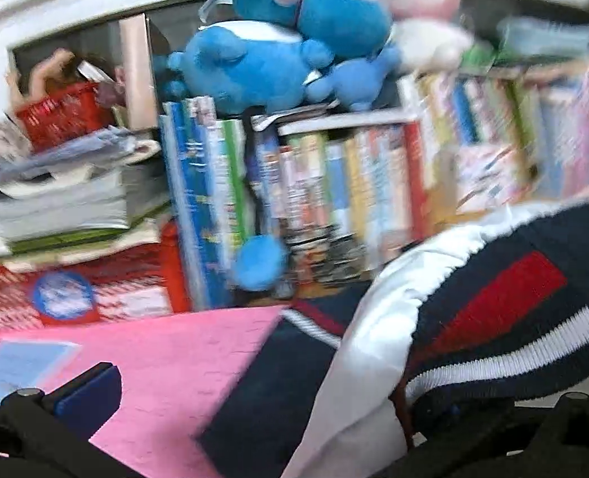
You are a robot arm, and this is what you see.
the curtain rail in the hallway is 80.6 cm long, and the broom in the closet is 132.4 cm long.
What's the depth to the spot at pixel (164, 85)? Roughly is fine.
530 mm
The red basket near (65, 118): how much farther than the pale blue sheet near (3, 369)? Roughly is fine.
72 mm
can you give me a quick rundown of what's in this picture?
a piece of dark and white fabric with a red band is bunched up over a pink surface, with dark gripper parts at the bottom edge. behind it there's a crowded row of books with stuffed toys piled on top. on the left are a stack of papers and some red containers.
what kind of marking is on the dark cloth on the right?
red and white stripes
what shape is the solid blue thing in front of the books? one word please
round
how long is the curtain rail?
80.6 cm
